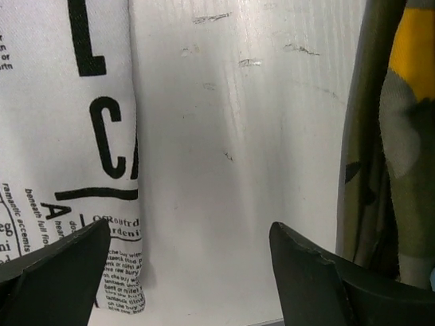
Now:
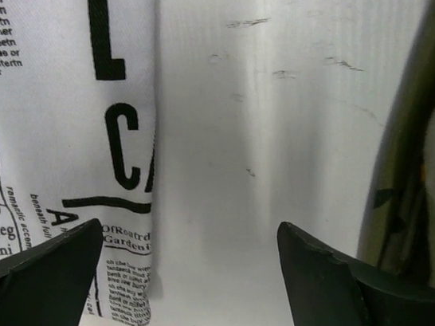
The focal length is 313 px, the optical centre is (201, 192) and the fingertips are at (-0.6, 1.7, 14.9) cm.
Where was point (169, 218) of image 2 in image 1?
[156, 204]
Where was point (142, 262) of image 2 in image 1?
[133, 248]
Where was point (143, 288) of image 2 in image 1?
[136, 274]
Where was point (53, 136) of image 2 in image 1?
[43, 132]
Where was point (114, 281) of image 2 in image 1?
[108, 270]
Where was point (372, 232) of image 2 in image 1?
[347, 206]
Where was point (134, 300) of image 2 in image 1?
[128, 286]
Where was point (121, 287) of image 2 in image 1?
[115, 275]
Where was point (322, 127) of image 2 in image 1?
[289, 109]
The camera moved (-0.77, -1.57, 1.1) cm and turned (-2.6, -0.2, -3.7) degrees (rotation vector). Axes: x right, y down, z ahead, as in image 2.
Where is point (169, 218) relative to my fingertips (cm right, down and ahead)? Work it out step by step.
In image 1: (156, 204)
Lens distortion: small
With the camera's turn undone = (156, 204) rotated by (2.6, 0.2, 3.7) degrees = (157, 187)
Parallax in y = 187 - 218 = -31 px
Pixels from centre = 187 - 192 = -5 px
Depth = (focal length × move down - pixels from centre × move ahead) / parallax = (313 × (-1.57) - (-5) × 1.1) / (-31) = (-491.41 - (-5.5)) / (-31) = -485.91 / (-31) = 15.7 cm
Right of the camera = (x - centre x) × depth / focal length = (169 - 201) × 15.7 / 313 = -1.6 cm
Down from the camera = (y - centre y) × depth / focal length = (218 - 192) × 15.7 / 313 = 1.3 cm
Offset = (right, down, depth) - fingertips = (-1.6, 1.3, 15.7) - (-0.6, 1.7, 14.9) = (-1.0, -0.4, 0.8) cm
Would the fingertips close on that exact spot? maybe
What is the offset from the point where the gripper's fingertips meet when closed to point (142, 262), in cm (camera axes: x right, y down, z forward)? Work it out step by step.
In image 1: (133, 248)
Lens distortion: small
With the camera's turn undone = (133, 248) rotated by (2.6, 0.2, 3.7) degrees = (132, 229)
Parallax in y = 229 - 262 = -33 px
Pixels from centre = 229 - 192 = 37 px
Depth = (focal length × move down - pixels from centre × move ahead) / parallax = (313 × (-1.57) - 37 × 1.1) / (-33) = (-491.41 - 40.7) / (-33) = -532.11 / (-33) = 16.1 cm
Right of the camera = (x - centre x) × depth / focal length = (142 - 201) × 16.1 / 313 = -3.0 cm
Down from the camera = (y - centre y) × depth / focal length = (262 - 192) × 16.1 / 313 = 3.6 cm
Offset = (right, down, depth) - fingertips = (-3.0, 3.6, 16.1) - (-0.6, 1.7, 14.9) = (-2.4, 1.9, 1.2) cm
Would the fingertips close on that exact spot? no
